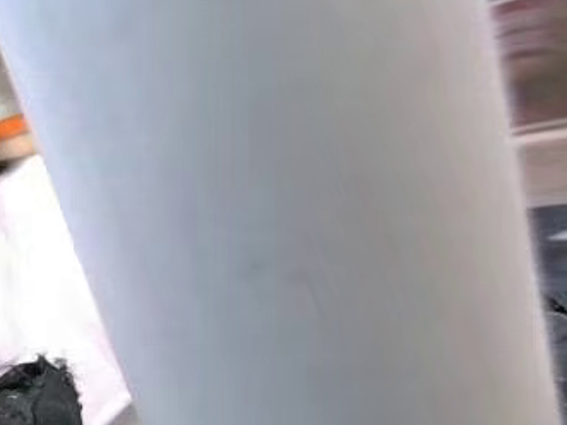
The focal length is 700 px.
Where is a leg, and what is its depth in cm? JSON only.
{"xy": [300, 311], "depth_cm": 5.5}
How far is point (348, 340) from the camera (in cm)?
5.6
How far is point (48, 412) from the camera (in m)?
0.090
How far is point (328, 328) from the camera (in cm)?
5.5
